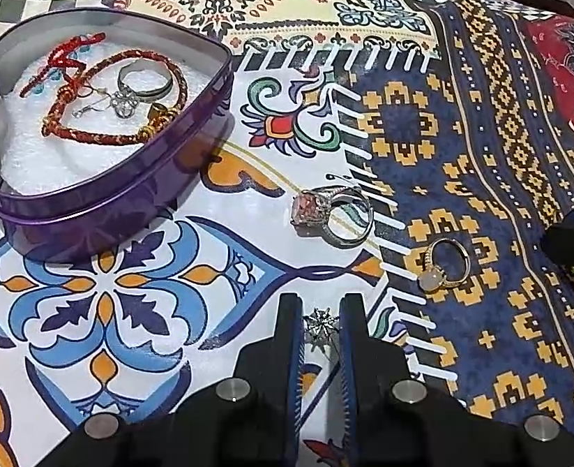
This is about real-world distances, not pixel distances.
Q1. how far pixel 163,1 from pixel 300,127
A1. Around 9.9 centimetres.

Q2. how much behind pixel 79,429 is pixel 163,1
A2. Around 11.9 centimetres.

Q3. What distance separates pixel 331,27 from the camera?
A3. Around 19.0 centimetres.

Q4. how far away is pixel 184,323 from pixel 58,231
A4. Around 4.7 centimetres.

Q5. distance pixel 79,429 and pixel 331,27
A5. Around 19.3 centimetres.

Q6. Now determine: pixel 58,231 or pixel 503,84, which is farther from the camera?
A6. Pixel 503,84.

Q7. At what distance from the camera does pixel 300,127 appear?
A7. Around 18.3 centimetres.

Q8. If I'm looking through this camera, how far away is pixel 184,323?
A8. Around 12.5 centimetres.

